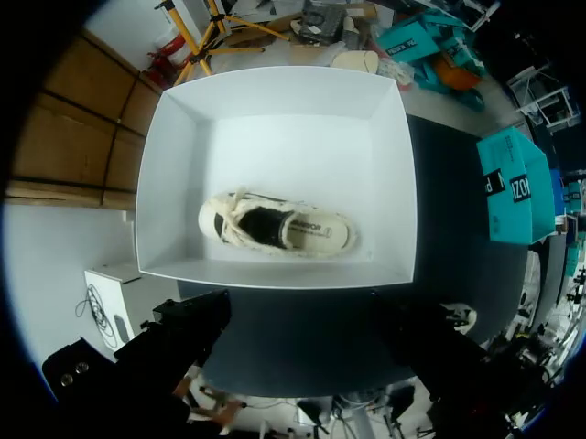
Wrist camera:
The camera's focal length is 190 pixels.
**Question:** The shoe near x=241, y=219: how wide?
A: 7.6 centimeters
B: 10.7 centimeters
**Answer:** A

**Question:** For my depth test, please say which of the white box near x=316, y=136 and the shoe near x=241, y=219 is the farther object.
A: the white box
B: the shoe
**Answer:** A

